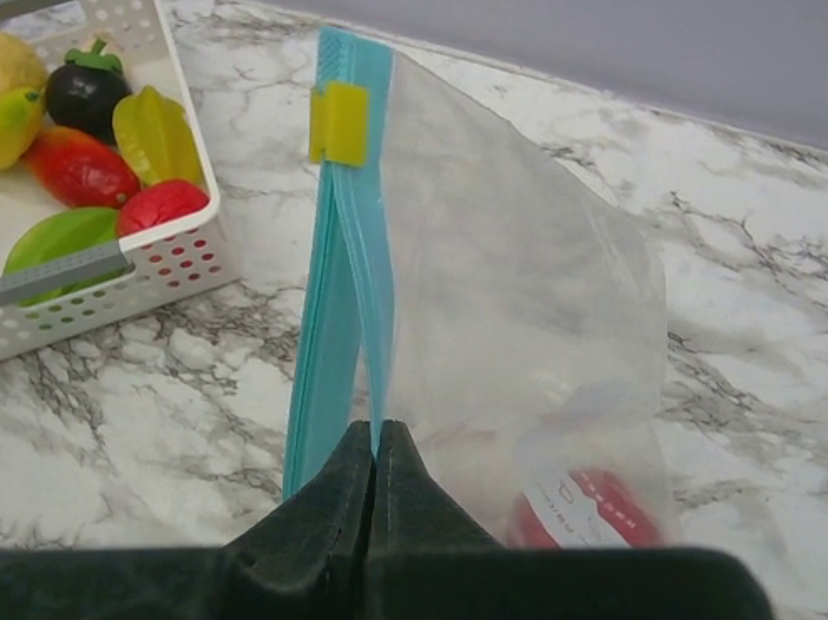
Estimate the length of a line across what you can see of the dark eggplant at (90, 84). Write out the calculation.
Actual size ~ 6.5 cm
Endpoints: (74, 128), (103, 53)
Size in pixels = sqrt((103 - 74)**2 + (128 - 53)**2) = 80 px
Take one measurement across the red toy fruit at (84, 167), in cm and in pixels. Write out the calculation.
Actual size ~ 5.1 cm
Endpoints: (60, 199), (103, 144)
Size in pixels = sqrt((103 - 60)**2 + (199 - 144)**2) = 70 px
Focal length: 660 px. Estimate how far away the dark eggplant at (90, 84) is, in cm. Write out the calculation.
Depth = focal length * actual size / size in pixels = 660 * 6.5 / 80 = 53.6 cm
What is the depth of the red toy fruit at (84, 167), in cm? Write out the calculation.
Depth = focal length * actual size / size in pixels = 660 * 5.1 / 70 = 48.1 cm
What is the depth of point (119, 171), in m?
0.474
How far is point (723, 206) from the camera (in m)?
0.476
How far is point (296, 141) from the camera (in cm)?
53.3
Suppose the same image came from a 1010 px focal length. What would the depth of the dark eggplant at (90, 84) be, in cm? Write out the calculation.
Depth = focal length * actual size / size in pixels = 1010 * 6.5 / 80 = 82.1 cm
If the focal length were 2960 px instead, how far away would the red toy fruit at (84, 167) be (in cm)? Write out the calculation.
Depth = focal length * actual size / size in pixels = 2960 * 5.1 / 70 = 215.7 cm
